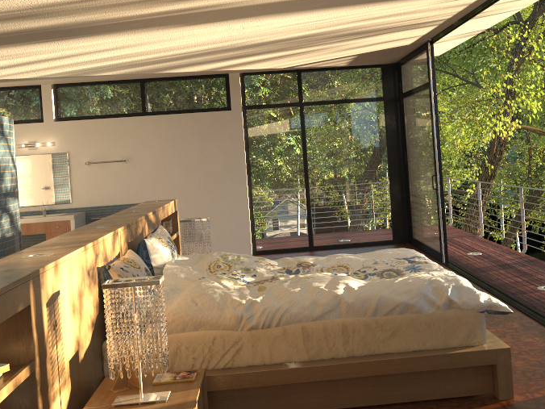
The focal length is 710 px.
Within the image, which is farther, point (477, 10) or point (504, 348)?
point (477, 10)

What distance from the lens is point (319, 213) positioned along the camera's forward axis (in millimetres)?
9767

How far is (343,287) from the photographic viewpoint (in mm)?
3946

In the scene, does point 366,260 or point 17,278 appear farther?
point 366,260

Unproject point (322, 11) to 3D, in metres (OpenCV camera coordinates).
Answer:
(0.32, -1.24, 4.52)

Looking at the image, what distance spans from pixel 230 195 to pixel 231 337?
5933mm

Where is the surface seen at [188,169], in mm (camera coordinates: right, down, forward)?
(-1119, -479, 9595)

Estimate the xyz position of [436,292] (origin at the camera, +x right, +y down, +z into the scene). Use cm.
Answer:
(88, 47, 383)

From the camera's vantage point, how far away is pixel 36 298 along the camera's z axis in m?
2.81

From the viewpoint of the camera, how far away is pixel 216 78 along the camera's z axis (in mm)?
9595

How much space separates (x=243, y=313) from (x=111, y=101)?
21.2ft

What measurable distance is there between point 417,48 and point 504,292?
335 cm

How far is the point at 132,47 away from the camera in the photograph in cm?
435

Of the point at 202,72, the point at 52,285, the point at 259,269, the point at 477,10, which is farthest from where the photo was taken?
the point at 202,72

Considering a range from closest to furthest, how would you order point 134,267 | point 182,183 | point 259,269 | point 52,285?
point 52,285
point 134,267
point 259,269
point 182,183

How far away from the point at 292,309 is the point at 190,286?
0.66 meters

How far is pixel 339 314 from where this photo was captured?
3801 mm

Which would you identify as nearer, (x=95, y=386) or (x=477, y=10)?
(x=95, y=386)

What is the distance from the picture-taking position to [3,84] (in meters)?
6.86

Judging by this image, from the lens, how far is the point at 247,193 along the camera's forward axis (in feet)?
31.6

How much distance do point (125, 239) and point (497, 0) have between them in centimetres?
349

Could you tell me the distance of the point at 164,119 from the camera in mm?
9545

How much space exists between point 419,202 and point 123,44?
551cm
